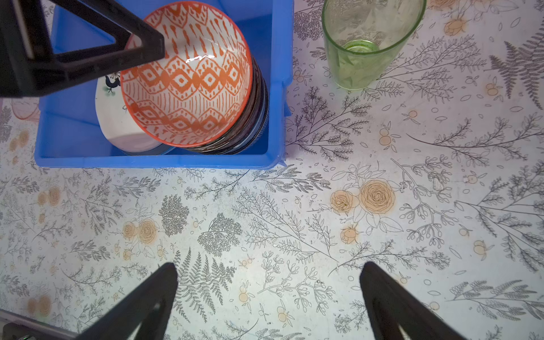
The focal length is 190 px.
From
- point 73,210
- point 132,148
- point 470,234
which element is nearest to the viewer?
point 470,234

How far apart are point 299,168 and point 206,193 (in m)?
0.151

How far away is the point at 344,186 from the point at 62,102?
435 millimetres

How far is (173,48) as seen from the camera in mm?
195

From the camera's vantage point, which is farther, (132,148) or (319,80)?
(132,148)

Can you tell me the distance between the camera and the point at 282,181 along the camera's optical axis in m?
0.269

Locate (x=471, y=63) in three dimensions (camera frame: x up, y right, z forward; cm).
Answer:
(11.0, 23.4, 22.0)

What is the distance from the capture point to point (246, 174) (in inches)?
11.25

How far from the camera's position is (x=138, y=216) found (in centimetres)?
33.6

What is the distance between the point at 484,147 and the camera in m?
0.210

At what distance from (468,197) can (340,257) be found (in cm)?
15.3

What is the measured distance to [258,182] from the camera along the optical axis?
0.279 metres

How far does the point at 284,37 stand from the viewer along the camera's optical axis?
0.182m

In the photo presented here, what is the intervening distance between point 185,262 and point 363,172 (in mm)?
291

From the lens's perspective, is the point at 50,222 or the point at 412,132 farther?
the point at 50,222

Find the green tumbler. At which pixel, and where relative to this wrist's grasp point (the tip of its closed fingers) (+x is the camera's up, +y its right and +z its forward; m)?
(362,59), offset (0.141, 0.086, 0.079)

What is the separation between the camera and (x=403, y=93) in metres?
0.237

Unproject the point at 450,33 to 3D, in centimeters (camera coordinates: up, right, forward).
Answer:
(14.9, 21.8, 22.9)
